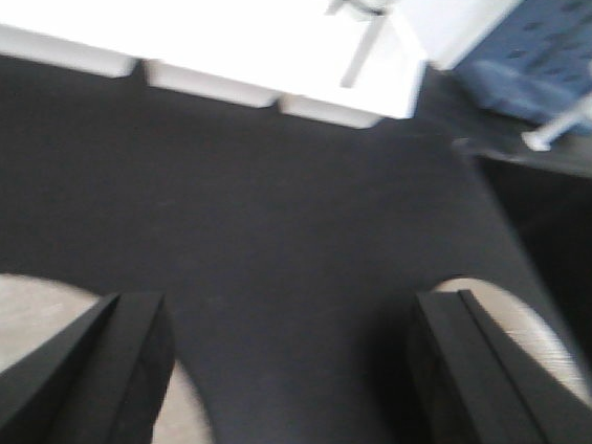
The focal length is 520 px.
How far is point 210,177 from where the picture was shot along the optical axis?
18.99 inches

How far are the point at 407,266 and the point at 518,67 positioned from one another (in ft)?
1.919

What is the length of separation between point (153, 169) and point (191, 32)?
8.10 inches

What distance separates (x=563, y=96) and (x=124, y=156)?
92.8 cm

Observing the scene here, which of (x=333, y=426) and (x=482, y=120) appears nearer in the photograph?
(x=333, y=426)

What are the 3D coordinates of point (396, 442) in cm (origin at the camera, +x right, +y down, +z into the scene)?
(8.3, 18.3, 44.3)

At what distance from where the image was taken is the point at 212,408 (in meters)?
0.373

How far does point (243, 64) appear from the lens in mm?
494

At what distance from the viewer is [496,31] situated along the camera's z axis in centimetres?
85.8

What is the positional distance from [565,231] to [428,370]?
1.131 metres

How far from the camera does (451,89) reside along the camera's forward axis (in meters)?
0.890

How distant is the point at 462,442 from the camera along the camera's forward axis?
8.3cm

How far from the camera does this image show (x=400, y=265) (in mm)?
568

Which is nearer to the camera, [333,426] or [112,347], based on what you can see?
[112,347]

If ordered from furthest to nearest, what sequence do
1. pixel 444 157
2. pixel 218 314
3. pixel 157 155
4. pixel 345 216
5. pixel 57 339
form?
pixel 444 157
pixel 345 216
pixel 157 155
pixel 218 314
pixel 57 339

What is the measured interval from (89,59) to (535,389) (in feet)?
1.483

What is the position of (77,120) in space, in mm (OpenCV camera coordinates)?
(-185, -86, 434)

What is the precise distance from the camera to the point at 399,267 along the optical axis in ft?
1.856

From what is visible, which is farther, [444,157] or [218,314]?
[444,157]

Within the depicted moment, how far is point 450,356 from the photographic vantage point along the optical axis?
0.093 metres

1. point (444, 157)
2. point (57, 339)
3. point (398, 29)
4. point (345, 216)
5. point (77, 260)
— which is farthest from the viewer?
point (444, 157)

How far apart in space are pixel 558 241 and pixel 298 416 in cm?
89.4

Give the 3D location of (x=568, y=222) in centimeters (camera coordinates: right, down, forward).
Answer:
(56.7, 0.0, 109.6)
